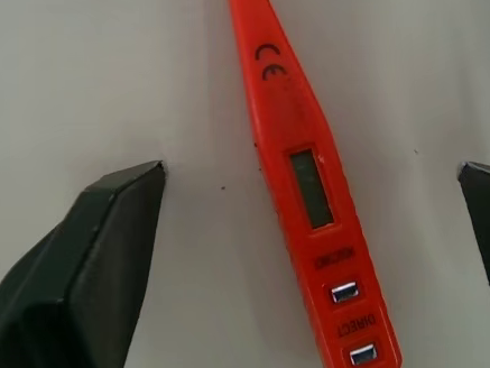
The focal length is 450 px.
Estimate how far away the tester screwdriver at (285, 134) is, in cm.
9.7
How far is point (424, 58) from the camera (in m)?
0.110
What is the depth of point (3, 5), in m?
0.098
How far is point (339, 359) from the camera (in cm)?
9.5
